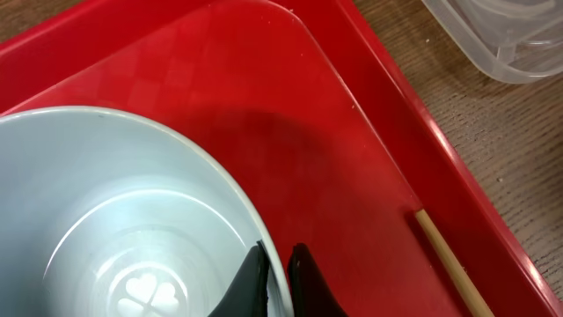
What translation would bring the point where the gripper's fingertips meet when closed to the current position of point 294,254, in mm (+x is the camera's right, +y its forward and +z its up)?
(5, -11, 6)

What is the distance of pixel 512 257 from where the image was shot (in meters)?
0.092

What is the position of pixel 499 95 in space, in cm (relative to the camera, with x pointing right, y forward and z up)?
(9.6, 12.4, 2.8)

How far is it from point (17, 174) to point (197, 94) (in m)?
0.068

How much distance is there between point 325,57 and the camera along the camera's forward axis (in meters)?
0.124

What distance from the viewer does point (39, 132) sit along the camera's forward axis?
0.091m

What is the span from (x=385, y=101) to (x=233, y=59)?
66mm

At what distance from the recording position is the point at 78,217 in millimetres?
113

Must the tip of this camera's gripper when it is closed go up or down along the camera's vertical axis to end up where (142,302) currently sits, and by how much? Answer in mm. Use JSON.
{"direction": "down", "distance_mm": 22}

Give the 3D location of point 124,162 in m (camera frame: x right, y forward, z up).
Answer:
(-0.058, 0.105, -0.001)

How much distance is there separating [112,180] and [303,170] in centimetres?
7.5

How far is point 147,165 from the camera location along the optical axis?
105 millimetres

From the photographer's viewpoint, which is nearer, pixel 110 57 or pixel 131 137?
pixel 131 137

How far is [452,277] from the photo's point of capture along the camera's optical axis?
107 mm

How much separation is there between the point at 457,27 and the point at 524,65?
3.3 cm

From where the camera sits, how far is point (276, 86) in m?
0.123

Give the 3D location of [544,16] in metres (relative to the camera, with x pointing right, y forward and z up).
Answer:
(0.116, 0.125, 0.063)

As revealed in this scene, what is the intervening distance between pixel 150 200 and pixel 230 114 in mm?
47

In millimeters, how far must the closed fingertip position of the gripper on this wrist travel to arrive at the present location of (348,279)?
35

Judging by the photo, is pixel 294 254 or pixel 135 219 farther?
pixel 135 219

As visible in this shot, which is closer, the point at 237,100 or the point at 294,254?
the point at 294,254

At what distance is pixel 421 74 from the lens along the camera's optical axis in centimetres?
12.5

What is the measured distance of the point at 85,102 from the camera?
0.121m

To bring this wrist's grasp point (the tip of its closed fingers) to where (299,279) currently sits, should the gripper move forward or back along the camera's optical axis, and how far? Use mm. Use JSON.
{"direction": "back", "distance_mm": 27}

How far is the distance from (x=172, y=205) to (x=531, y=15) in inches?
6.86
